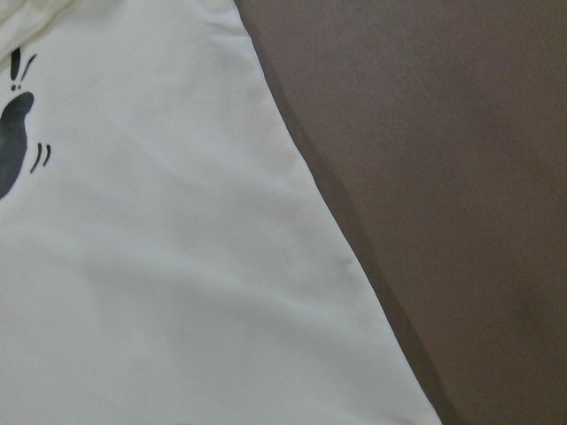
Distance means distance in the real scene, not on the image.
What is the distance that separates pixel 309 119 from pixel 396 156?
5.0 centimetres

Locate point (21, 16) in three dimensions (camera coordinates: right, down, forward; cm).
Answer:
(-19.0, -14.1, 29.5)

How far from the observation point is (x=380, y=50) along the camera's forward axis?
21.7 cm

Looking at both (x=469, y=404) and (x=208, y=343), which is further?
(x=208, y=343)

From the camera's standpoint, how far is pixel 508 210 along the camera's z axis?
0.605 feet

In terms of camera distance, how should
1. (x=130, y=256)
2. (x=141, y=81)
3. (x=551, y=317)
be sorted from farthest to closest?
(x=141, y=81) → (x=130, y=256) → (x=551, y=317)

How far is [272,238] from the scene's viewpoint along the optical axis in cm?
21.4

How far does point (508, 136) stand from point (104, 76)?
24.0cm

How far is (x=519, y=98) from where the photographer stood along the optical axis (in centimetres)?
19.2

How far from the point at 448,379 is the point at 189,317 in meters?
0.130

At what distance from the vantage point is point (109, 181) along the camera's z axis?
250mm

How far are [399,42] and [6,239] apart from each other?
267 millimetres

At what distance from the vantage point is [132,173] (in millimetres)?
246

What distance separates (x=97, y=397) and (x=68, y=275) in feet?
0.236

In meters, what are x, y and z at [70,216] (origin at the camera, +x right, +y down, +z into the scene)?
(-0.132, 0.003, 0.253)

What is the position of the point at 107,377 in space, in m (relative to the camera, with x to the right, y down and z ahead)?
(-0.098, 0.092, 0.226)

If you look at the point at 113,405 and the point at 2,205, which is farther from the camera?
the point at 2,205

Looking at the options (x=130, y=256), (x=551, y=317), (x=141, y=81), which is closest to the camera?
(x=551, y=317)

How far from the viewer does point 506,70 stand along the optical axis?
0.196m

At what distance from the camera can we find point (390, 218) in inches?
7.83

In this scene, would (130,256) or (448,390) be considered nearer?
(448,390)

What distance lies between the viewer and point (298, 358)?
0.198 meters
